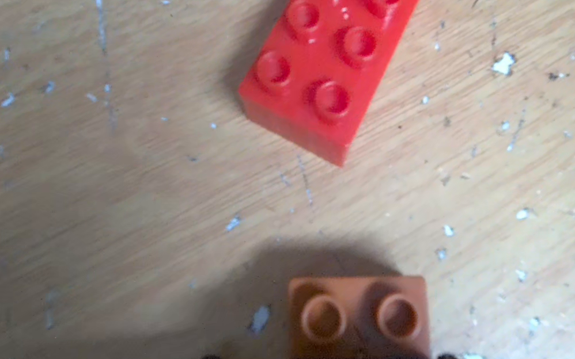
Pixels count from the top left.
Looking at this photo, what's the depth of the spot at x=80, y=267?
10.8 centimetres
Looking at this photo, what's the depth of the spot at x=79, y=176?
11.3 centimetres
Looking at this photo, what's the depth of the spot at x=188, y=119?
11.5 centimetres
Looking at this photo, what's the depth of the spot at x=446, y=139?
11.1 centimetres
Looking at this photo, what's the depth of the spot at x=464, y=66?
11.5 centimetres
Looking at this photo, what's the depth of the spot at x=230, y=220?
10.9 centimetres
